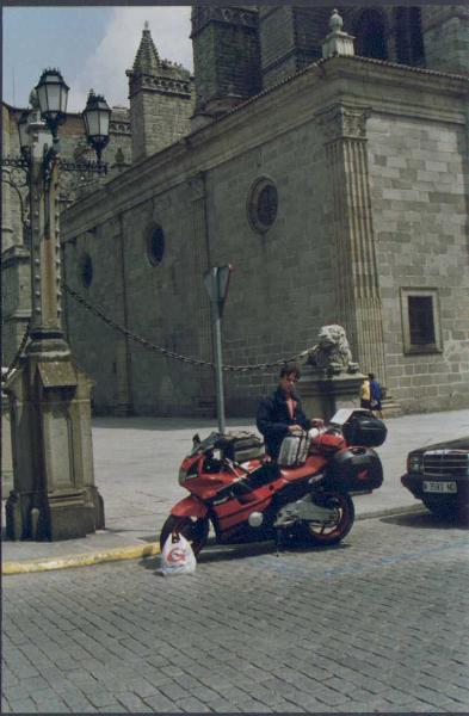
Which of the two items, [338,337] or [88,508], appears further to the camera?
[338,337]

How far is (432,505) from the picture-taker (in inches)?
335

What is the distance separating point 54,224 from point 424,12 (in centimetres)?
1764

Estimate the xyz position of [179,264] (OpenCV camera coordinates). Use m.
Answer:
(-1.66, -2.84, 24.28)

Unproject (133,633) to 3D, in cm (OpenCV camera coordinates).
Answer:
(-60, 163, 476)

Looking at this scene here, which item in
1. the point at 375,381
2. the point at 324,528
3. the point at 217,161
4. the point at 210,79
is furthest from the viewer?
the point at 210,79

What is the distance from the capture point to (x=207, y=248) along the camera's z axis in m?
22.9

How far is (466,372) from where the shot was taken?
17453 mm

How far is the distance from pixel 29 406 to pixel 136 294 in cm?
1861

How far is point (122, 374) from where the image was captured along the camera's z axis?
23.2 meters

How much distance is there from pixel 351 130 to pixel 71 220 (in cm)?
1013

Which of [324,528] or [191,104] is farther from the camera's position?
[191,104]

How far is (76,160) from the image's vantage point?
19.4 meters

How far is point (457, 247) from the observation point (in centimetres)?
1841

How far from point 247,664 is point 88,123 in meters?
7.68

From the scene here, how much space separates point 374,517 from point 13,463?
3.85 m

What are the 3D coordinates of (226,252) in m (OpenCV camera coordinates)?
(-0.23, -2.91, 22.09)

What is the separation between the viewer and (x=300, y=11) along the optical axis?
26422 mm

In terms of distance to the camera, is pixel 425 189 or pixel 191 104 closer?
pixel 425 189

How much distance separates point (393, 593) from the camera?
5434 millimetres

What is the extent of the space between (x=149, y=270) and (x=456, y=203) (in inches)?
420

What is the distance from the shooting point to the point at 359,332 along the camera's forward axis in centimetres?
1798

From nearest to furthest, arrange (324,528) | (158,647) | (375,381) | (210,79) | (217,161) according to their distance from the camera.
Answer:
(158,647), (324,528), (375,381), (217,161), (210,79)
